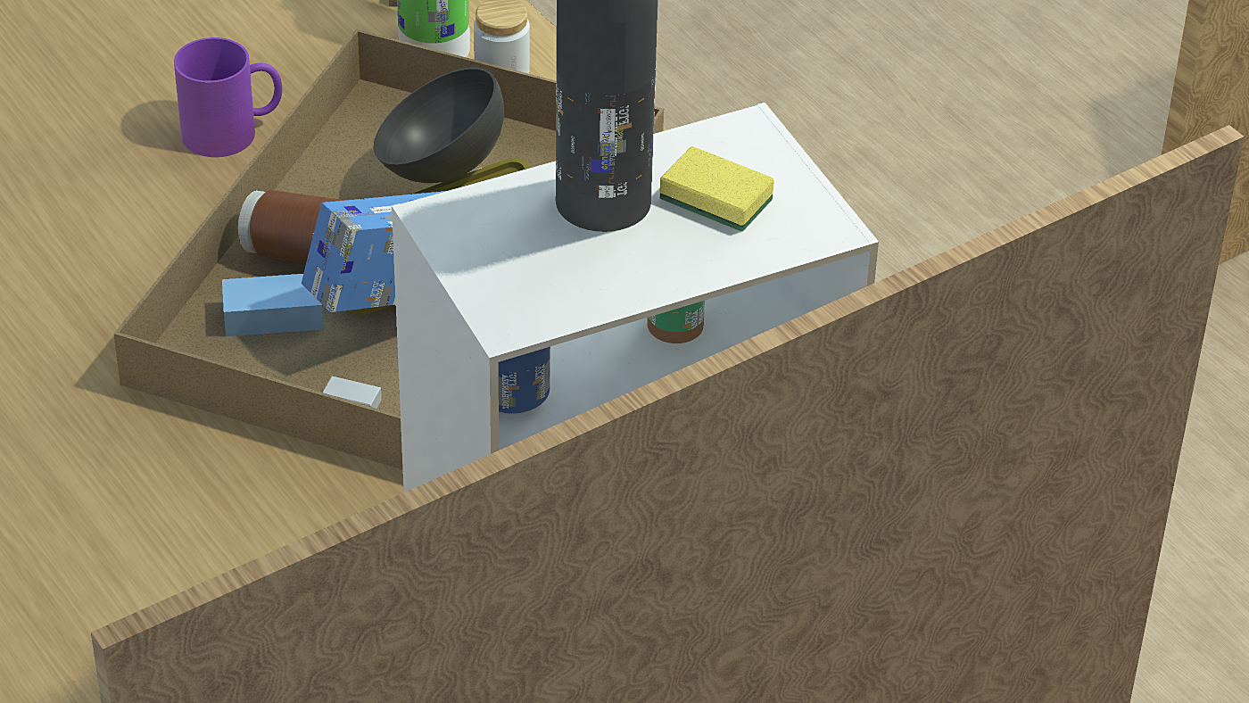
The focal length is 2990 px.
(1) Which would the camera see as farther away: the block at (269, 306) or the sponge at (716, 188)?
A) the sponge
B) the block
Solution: B
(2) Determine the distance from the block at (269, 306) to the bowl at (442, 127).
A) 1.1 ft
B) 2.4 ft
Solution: A
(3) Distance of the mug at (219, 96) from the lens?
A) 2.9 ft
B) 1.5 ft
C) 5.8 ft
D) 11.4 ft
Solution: D
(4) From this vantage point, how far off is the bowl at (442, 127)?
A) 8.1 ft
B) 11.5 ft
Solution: B
